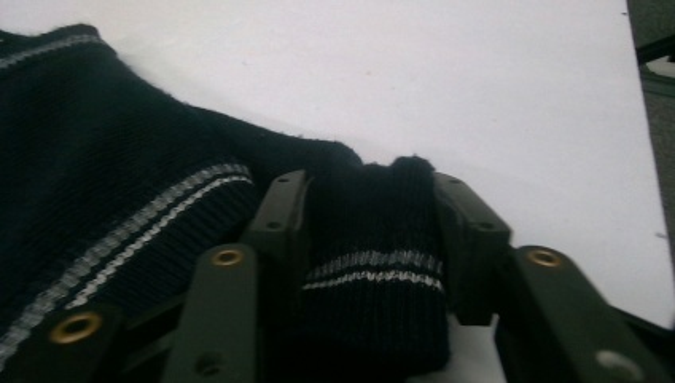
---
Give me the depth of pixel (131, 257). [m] 0.093 meters
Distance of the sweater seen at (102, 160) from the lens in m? 0.112 meters
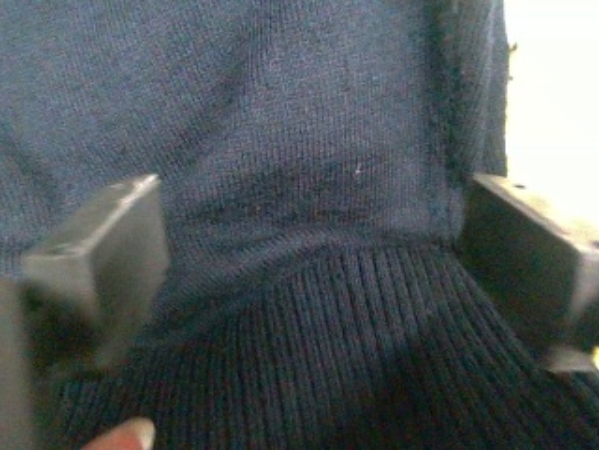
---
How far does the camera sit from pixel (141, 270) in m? 0.083 meters
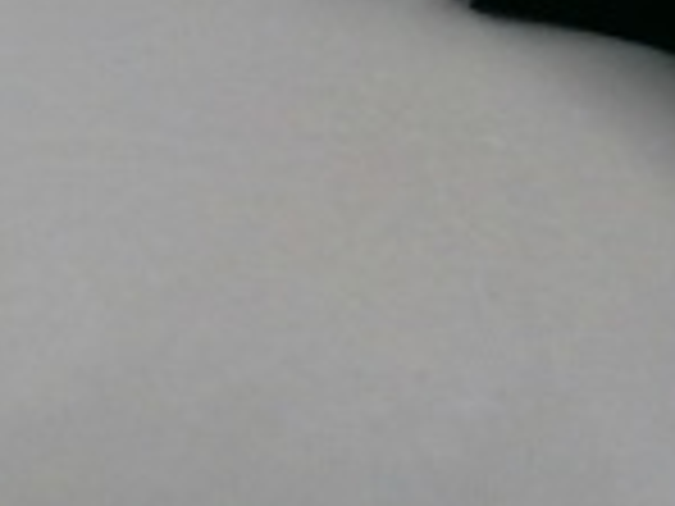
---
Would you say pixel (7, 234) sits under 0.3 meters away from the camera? yes
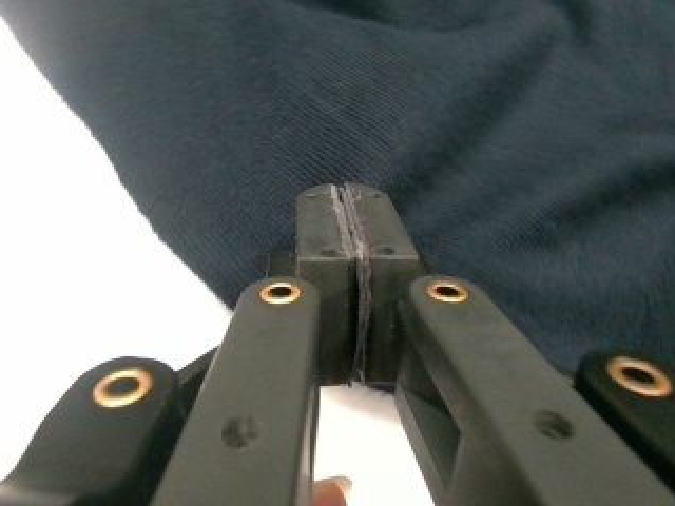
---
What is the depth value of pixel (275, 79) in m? 0.165 meters
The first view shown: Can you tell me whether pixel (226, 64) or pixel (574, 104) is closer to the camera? pixel (574, 104)
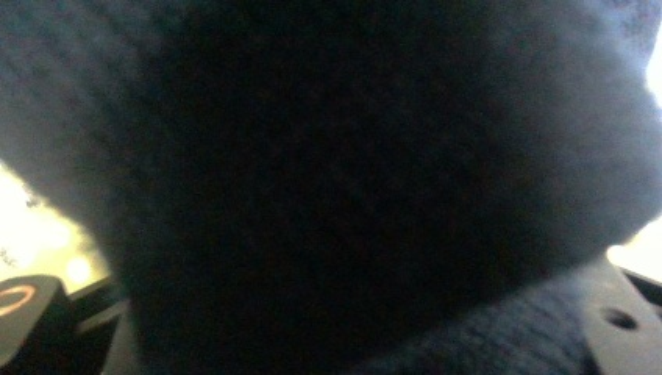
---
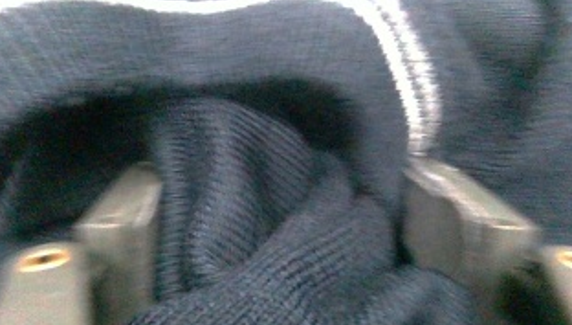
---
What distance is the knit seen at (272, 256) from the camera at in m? 0.087 meters
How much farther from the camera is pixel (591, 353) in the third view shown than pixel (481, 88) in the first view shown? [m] 0.032 meters
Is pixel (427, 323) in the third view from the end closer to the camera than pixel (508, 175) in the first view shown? yes
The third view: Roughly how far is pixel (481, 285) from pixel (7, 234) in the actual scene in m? 0.089 meters
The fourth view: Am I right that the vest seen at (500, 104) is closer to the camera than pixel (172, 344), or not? no
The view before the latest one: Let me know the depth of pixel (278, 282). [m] 0.051 meters
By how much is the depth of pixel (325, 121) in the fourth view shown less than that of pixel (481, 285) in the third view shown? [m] 0.034 meters
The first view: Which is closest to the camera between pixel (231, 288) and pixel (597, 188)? pixel (231, 288)
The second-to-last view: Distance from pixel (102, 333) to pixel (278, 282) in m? 0.036 meters
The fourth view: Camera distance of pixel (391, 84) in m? 0.169 meters
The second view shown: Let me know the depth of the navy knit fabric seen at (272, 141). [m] 0.109 meters
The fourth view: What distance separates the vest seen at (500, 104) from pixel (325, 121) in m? 0.072 meters
